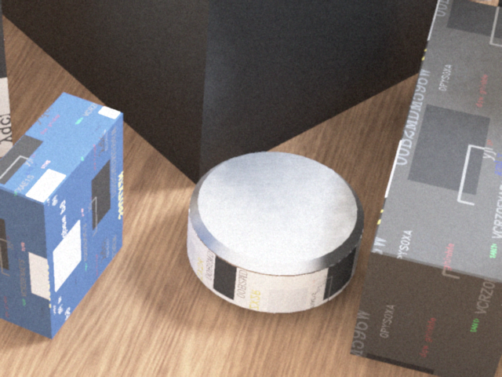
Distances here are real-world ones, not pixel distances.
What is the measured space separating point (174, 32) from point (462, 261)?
0.606 feet

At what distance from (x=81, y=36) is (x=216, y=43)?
0.119 metres

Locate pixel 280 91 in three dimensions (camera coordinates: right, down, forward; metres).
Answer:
(0.016, -0.051, 0.645)

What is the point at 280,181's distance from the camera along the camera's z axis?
0.600 m

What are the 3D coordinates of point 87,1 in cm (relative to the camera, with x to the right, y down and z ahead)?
(-8.8, -10.0, 65.5)

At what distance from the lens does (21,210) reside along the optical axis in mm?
512

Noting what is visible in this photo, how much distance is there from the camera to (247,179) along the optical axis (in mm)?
600

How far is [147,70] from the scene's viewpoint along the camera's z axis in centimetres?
63.5

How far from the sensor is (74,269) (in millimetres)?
558

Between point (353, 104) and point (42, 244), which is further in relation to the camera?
point (353, 104)

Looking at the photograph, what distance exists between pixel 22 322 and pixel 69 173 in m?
0.086

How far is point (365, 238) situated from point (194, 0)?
15.1 centimetres

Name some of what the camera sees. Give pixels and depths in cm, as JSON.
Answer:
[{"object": "can", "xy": [274, 232], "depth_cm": 57.4}]

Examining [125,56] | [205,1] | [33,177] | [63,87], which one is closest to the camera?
[33,177]

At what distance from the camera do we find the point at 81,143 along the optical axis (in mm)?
532

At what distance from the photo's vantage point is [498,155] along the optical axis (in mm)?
572

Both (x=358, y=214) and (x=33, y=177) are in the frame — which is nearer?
(x=33, y=177)

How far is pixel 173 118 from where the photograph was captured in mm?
635
